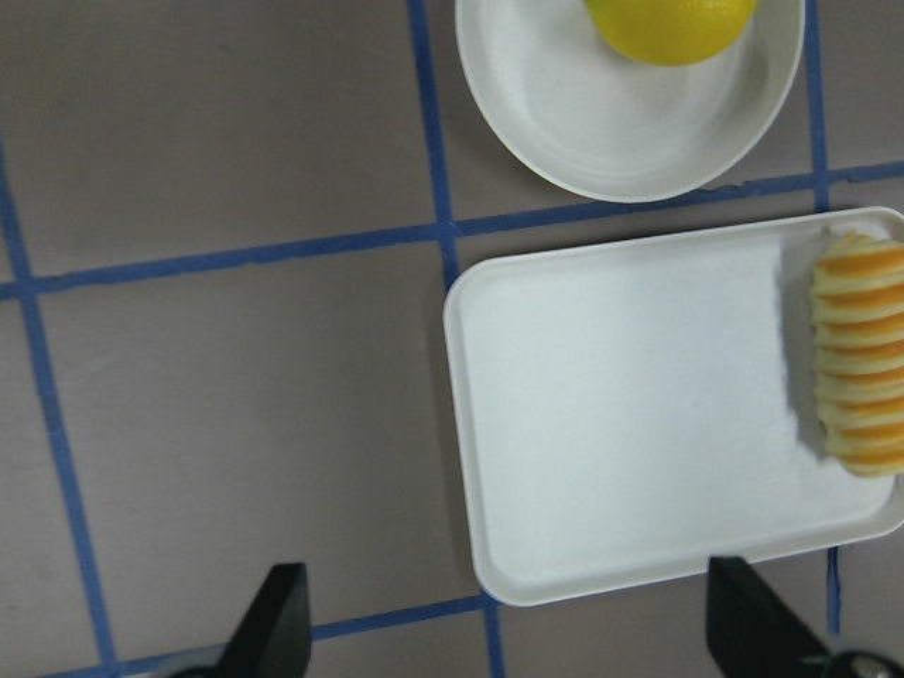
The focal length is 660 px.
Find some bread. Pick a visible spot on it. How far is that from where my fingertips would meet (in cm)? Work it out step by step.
Where the fingertips would meet: at (503, 575), depth ≈ 16.0 cm
Bread: at (858, 276), depth ≈ 38.4 cm
Ahead = object depth - fingertip depth = 38.4 - 16.0 = 22.4 cm
Right of the fingertips ≈ 22.4 cm
Down from the fingertips ≈ -9.5 cm
Straight-line distance = sqrt(ahead^2 + right^2 + down^2) = sqrt(22.4^2 + 22.4^2 + (-9.5)^2) = 33.1 cm
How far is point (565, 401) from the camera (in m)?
0.412
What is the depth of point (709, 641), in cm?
14.5
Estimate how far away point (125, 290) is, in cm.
37.3
